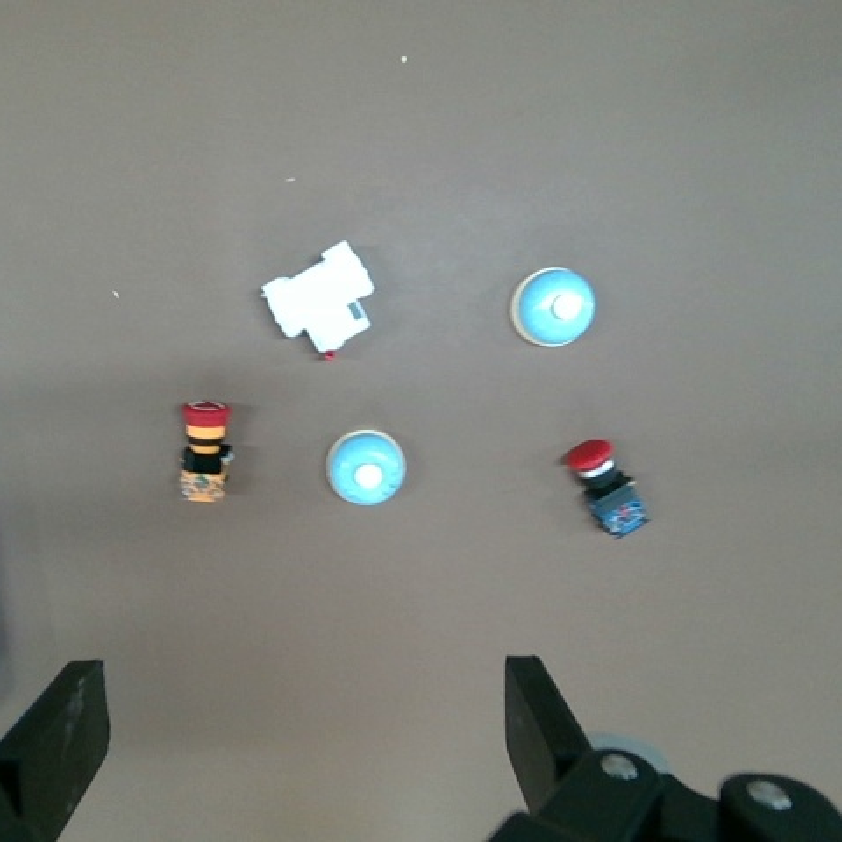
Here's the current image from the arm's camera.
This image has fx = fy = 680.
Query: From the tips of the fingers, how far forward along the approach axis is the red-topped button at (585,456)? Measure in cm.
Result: Approximately 39.4 centimetres.
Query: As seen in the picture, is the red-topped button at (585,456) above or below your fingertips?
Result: Above.
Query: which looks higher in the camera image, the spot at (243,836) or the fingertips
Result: The fingertips.
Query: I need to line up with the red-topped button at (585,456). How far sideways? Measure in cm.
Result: Right 20.8 centimetres.
